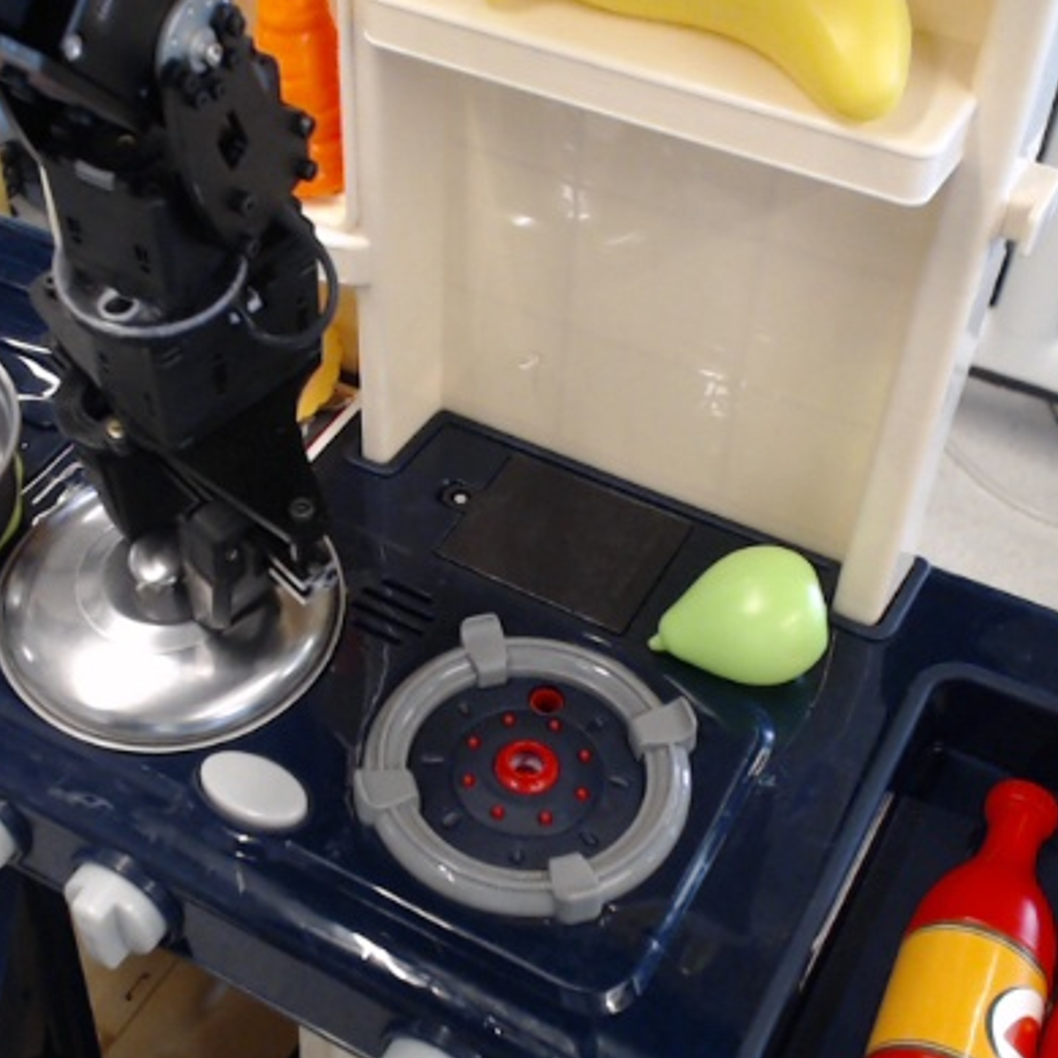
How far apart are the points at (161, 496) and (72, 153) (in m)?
0.14
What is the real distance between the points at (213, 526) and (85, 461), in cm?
5.5
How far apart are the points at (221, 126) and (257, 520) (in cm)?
10.4
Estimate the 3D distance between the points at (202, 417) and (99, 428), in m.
0.04
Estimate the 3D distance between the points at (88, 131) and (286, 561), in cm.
10.9
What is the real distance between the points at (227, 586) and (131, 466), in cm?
5.3
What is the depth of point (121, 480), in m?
0.43
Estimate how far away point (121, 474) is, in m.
0.42
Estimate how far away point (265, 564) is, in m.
0.39
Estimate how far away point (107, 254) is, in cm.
33.2
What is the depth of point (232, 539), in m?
0.38
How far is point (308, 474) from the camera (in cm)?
37.2
